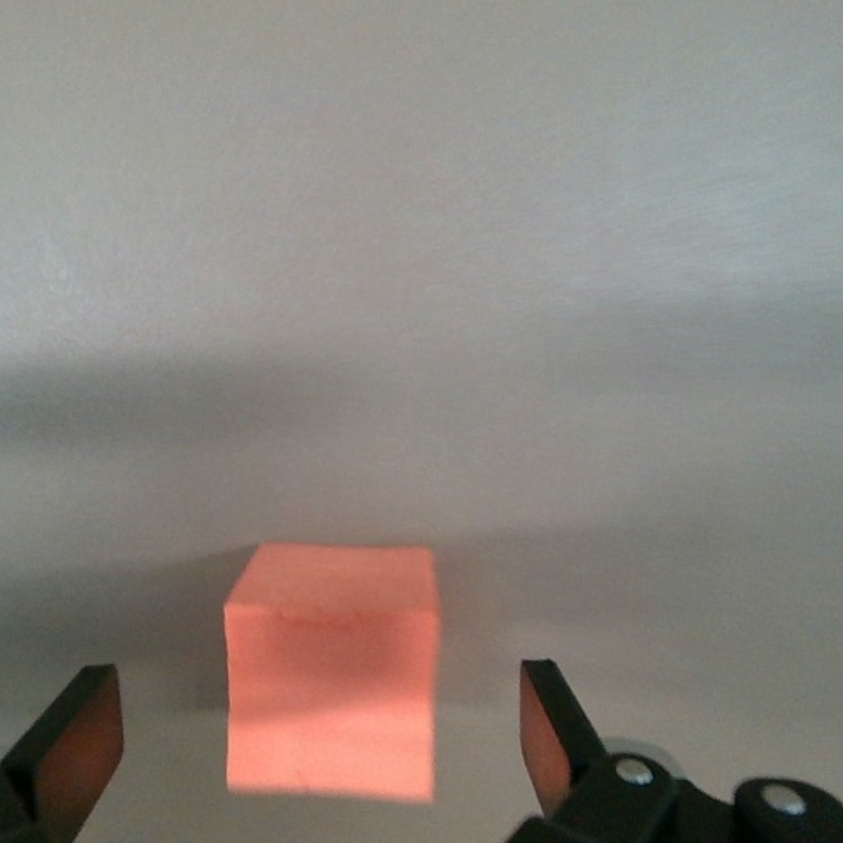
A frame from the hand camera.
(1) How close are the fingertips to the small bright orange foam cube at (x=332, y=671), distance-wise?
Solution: 2.6 cm
